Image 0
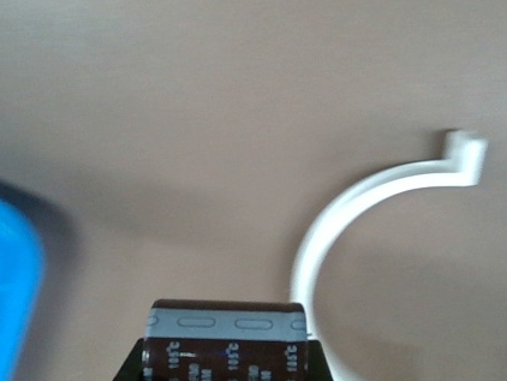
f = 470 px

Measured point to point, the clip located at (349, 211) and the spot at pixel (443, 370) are 5.1 inches apart.
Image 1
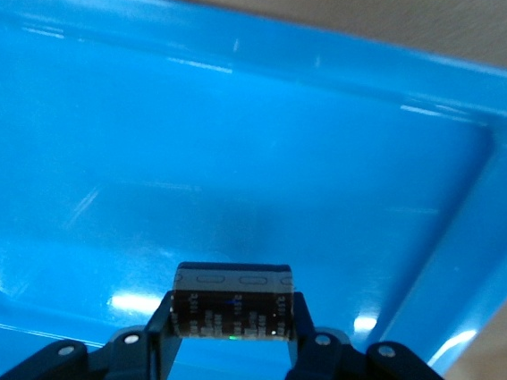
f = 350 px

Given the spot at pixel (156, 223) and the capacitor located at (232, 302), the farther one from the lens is the spot at pixel (156, 223).
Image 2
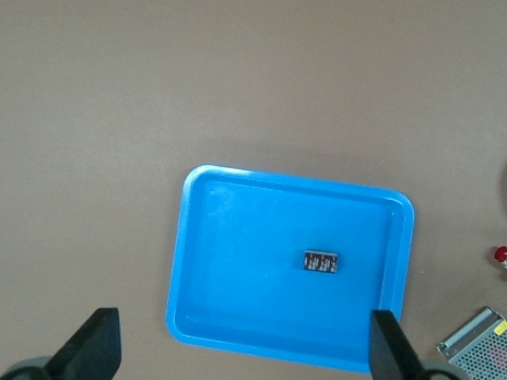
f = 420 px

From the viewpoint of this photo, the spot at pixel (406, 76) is 24.2 inches away.
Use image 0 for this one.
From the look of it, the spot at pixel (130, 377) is 5.1 inches from the camera.
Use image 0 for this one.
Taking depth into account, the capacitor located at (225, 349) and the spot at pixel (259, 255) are 6.0 inches apart.
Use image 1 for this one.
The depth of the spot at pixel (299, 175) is 6.6 inches.
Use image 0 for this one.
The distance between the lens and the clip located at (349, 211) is 9.9 inches.
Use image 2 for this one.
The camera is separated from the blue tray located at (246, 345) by 24.6 inches.
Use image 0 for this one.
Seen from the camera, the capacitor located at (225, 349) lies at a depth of 5.2 inches.
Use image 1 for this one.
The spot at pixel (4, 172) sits 7.1 inches from the camera.
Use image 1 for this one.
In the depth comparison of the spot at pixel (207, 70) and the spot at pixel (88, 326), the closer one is the spot at pixel (207, 70).
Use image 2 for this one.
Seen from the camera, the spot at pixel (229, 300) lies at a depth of 25.4 inches.
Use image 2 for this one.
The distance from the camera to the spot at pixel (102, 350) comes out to 5.5 inches.
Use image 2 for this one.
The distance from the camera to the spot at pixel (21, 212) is 26.5 inches.
